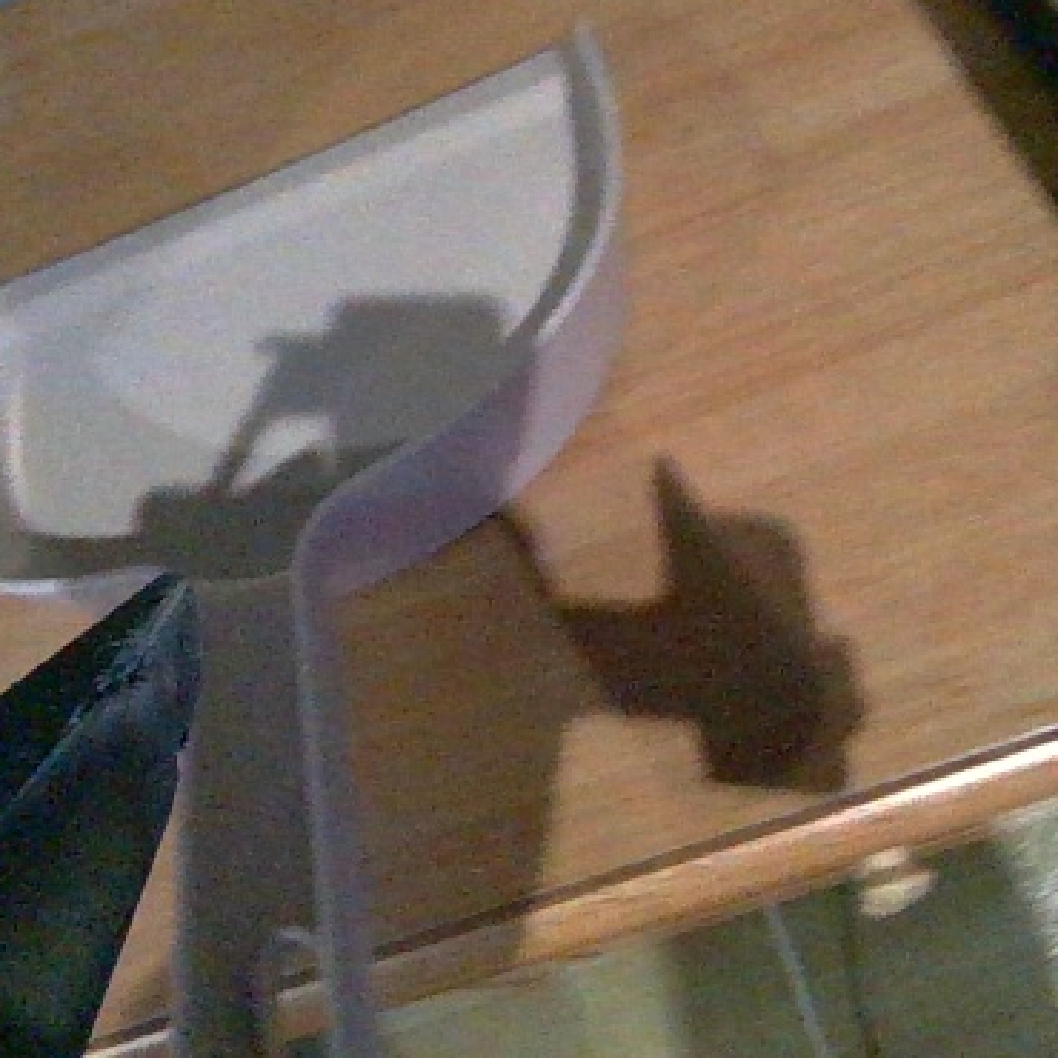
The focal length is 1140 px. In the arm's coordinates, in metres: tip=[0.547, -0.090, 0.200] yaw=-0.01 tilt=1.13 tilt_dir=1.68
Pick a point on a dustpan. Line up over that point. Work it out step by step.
Dustpan: pixel (298, 344)
Spot straight below the gripper: (776, 932)
Gap right in the image ≈ -0.123 m
Gap up in the image ≈ 0.158 m
Image right, in the arm's axes = (cos(yaw), sin(yaw)) = (cos(-0.01), sin(-0.01)) = (1.000, -0.010)
Image up, in the arm's axes = (-sin(yaw), cos(yaw)) = (0.010, 1.000)
Move = gap right × image right + gap up × image up = -0.123 × (1.000, -0.010) + 0.158 × (0.010, 1.000) = (-0.121, 0.159) m
Goal = tip + move = (0.547, -0.090) + (-0.121, 0.159) = (0.426, 0.069) m
Distance to move = √((-0.121)² + 0.159²) = 0.200 m
Lined up already (within 0.02 m)? 0.200 ≥ 0.02, so no
